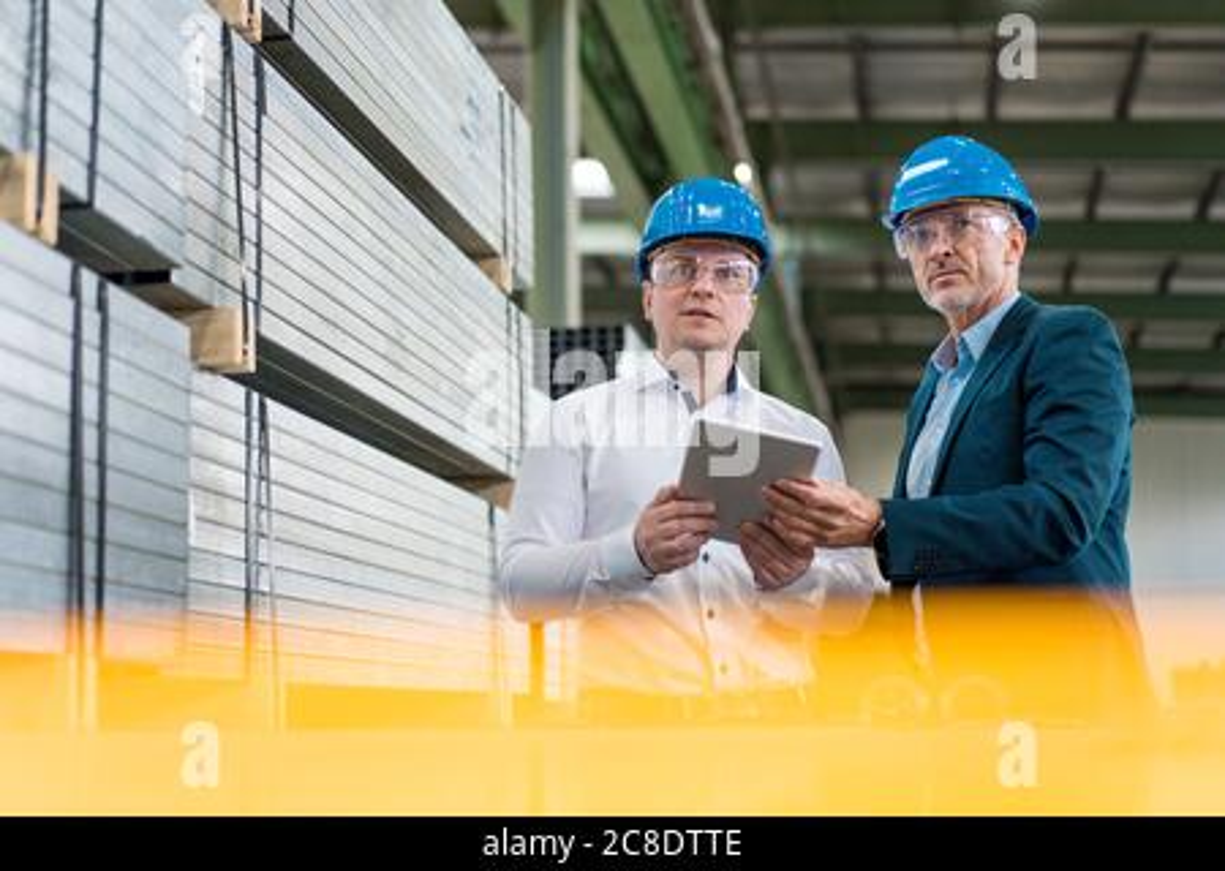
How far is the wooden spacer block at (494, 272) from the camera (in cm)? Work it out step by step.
Edge pixels: (481, 259), (512, 292)
True span ~ 14.2 cm
Span in pixels = sqrt((512 - 481)**2 + (292 - 259)**2) = 45 px
Focal length ~ 1710 px
Depth = focal length * true span / span in pixels = 1710 * 14.2 / 45 = 539.6 cm
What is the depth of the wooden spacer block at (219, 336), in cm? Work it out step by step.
Edge pixels: (189, 339), (256, 339)
True span ~ 12.2 cm
Span in pixels = 256 - 189 = 67 px
Depth = focal length * true span / span in pixels = 1710 * 12.2 / 67 = 311.4 cm
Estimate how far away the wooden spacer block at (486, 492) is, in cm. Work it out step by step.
Edge pixels: (456, 484), (513, 487)
True span ~ 17.9 cm
Span in pixels = sqrt((513 - 456)**2 + (487 - 484)**2) = 57 px
Depth = focal length * true span / span in pixels = 1710 * 17.9 / 57 = 537.0 cm
